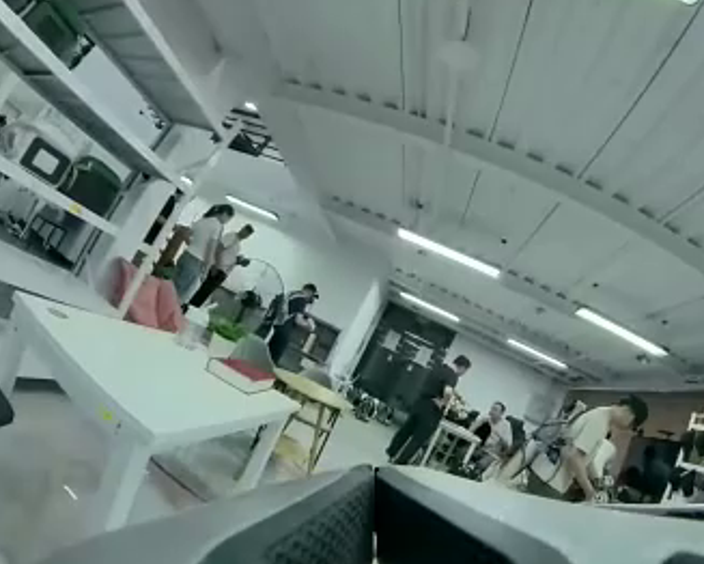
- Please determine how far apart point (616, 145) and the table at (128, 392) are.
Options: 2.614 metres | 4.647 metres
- 2.614 metres
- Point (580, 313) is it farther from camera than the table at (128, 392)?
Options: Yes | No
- Yes
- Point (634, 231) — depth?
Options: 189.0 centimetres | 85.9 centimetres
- 189.0 centimetres
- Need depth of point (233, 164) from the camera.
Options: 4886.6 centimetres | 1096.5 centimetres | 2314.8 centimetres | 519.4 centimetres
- 519.4 centimetres
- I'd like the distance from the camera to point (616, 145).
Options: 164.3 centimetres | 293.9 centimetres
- 164.3 centimetres
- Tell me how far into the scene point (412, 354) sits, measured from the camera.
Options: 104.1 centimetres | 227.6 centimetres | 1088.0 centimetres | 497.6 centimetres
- 497.6 centimetres
